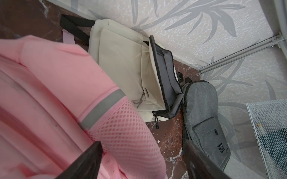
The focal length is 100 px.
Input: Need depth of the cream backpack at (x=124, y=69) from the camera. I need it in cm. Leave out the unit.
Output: 34.1
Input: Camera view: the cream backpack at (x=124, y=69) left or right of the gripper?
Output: left
